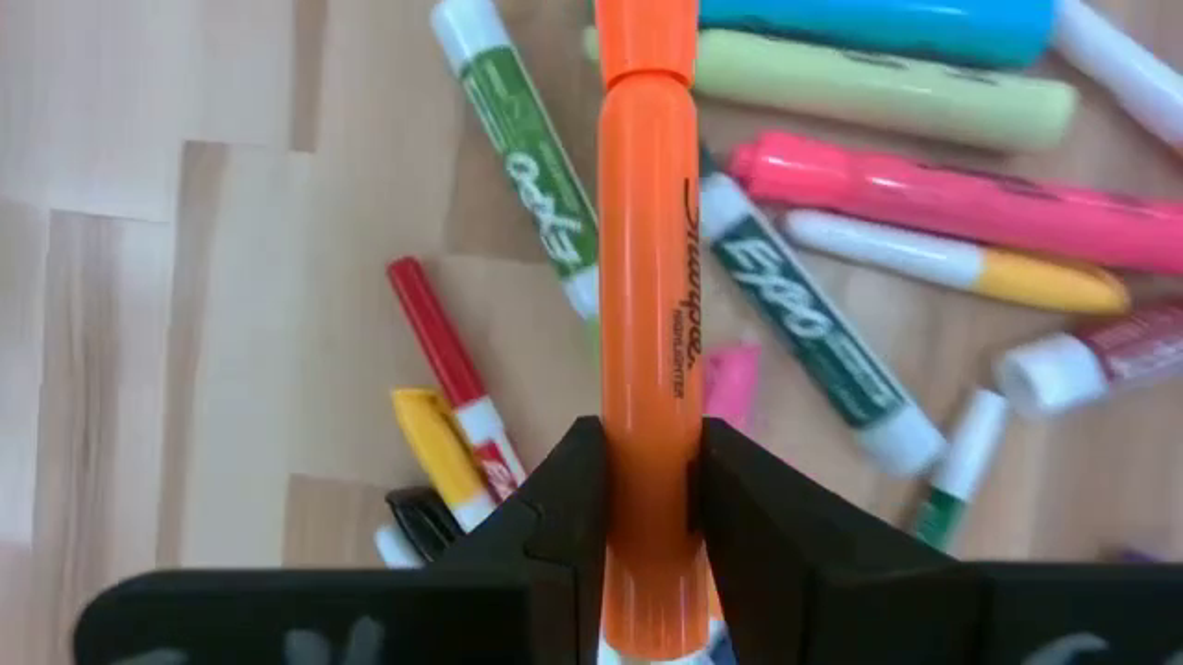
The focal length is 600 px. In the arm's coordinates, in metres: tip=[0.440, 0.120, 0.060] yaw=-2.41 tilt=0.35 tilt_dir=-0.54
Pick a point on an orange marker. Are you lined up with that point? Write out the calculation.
Orange marker: at (646, 278)
Spot straight below the gripper: (651, 437)
Error right in the image ≈ -0.002 m
Error up in the image ≈ 0.028 m
Image right, in the arm's axes = (cos(yaw), sin(yaw)) = (cos(-2.41), sin(-2.41)) = (-0.744, -0.668)
Image up, in the arm's axes = (-sin(yaw), cos(yaw)) = (0.668, -0.744)
Move = error right · image right + error up · image up = -0.002 · (-0.744, -0.668) + 0.028 · (0.668, -0.744) = (0.020, -0.019) m
Goal = tip + move = (0.440, 0.120) + (0.020, -0.019) = (0.460, 0.101) m
Distance to move = √(0.020² + (-0.019)²) = 0.028 m
Lined up (within 0.02 m)? 0.028 ≥ 0.02, so no
